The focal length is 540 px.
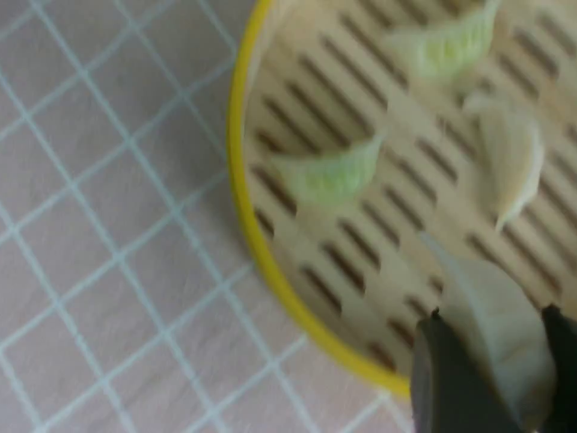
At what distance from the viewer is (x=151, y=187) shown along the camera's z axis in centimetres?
31.3

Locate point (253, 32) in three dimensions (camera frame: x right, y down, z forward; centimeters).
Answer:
(-1.6, -8.2, 24.4)

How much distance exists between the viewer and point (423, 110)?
0.288m

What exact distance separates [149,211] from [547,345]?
0.814 ft

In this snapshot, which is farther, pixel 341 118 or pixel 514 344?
pixel 341 118

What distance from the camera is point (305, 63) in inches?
11.23

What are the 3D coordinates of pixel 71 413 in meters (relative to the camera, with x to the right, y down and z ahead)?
(-0.119, 0.108, 0.296)

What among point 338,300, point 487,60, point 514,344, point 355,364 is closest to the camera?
point 514,344

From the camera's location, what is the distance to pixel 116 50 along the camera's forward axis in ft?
1.076

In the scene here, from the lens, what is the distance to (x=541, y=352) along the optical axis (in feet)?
0.325

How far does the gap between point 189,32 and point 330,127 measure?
0.112m

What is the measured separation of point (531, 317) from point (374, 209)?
176mm

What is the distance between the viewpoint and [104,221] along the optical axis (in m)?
0.311

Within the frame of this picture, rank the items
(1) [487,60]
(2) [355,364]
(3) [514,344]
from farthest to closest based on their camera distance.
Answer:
(1) [487,60] > (2) [355,364] > (3) [514,344]

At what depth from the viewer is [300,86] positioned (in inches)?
11.23

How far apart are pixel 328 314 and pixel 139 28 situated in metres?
0.205

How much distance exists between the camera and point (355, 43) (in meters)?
0.289

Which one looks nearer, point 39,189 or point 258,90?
point 258,90

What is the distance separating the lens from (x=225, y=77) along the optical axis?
0.323 metres

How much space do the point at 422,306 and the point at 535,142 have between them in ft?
0.328

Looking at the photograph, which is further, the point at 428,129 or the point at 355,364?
the point at 428,129

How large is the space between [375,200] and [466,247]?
0.051m

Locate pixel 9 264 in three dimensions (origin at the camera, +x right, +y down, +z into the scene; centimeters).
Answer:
(-15.8, 2.7, 30.8)
